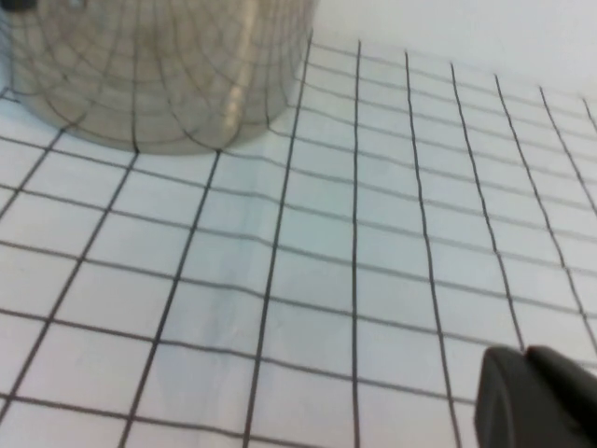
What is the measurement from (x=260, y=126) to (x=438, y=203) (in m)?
0.13

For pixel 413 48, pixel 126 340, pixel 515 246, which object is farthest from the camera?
pixel 413 48

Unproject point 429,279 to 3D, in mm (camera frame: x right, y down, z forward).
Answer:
(79, 26, 336)

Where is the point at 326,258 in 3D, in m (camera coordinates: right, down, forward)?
(0.017, 0.013, 0.328)

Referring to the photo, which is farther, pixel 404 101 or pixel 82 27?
pixel 404 101

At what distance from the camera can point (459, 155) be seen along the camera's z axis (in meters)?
0.44

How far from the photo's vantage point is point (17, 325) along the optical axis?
0.25m

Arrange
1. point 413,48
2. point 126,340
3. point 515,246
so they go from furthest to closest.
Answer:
point 413,48 → point 515,246 → point 126,340

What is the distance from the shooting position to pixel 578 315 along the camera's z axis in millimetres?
342

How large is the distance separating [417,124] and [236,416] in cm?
29.8

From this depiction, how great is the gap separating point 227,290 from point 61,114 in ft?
0.51

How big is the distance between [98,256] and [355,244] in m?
0.15

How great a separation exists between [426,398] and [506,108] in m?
0.33

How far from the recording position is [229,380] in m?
0.26

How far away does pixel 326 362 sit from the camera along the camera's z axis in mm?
277

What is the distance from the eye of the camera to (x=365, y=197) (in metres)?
0.38

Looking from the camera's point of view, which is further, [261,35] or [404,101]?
[404,101]

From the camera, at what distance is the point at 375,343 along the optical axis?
0.29m

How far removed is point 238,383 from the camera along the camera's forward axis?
25.8cm

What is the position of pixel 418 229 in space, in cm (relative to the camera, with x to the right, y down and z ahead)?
(7.9, -0.5, 36.7)

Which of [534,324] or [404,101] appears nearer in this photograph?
[534,324]

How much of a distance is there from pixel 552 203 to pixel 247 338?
27.2cm

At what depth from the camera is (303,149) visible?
0.40m
